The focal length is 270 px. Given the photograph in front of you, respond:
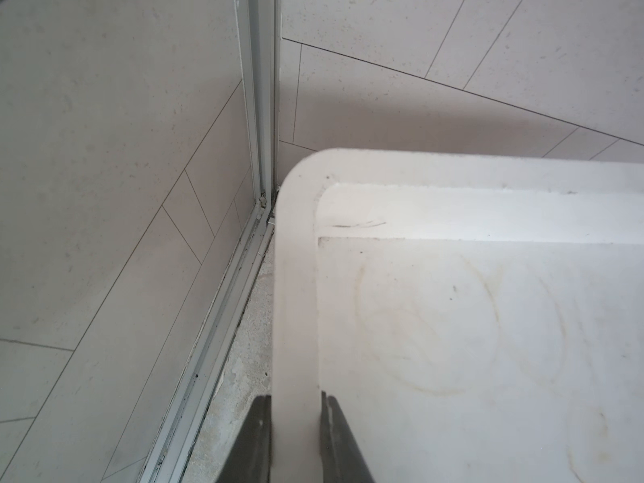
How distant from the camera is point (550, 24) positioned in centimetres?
22.7

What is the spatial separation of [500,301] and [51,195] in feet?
0.75

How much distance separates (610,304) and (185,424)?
0.39 m

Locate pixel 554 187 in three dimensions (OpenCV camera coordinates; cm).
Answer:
(9.0, -1.9, 11.5)

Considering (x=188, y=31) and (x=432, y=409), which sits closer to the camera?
(x=432, y=409)

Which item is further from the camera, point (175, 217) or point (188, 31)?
point (175, 217)

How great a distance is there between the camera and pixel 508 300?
14.0 cm

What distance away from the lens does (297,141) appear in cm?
37.1

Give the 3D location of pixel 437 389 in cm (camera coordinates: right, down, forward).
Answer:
(5.0, 6.1, 12.1)

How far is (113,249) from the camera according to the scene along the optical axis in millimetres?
172

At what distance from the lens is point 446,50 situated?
0.25 m

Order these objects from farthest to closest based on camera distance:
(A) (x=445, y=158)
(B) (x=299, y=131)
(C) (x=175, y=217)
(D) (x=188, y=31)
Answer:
(B) (x=299, y=131) > (C) (x=175, y=217) > (D) (x=188, y=31) > (A) (x=445, y=158)

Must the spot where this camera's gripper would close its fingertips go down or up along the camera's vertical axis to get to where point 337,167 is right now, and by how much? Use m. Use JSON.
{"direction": "up", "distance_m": 0.081}

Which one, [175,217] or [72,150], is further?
[175,217]

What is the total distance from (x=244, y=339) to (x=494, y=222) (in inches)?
11.20

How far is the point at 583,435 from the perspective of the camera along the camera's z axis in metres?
0.12

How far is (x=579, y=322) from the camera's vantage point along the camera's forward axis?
0.14 m

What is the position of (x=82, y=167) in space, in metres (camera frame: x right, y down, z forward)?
(-0.129, -0.037, 0.136)

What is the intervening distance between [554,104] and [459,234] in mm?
226

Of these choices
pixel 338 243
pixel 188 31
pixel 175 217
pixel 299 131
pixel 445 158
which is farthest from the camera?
pixel 299 131

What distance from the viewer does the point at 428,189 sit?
0.365 feet

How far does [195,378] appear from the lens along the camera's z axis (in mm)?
341

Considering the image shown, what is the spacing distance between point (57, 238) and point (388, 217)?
6.73 inches

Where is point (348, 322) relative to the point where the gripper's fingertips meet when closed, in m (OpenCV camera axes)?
(0.020, -0.019, 0.032)

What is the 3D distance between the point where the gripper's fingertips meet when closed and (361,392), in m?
0.04

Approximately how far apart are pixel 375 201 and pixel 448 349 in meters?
0.07

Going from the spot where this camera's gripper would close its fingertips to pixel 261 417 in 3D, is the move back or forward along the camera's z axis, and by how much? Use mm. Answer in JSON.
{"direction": "back", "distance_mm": 20}
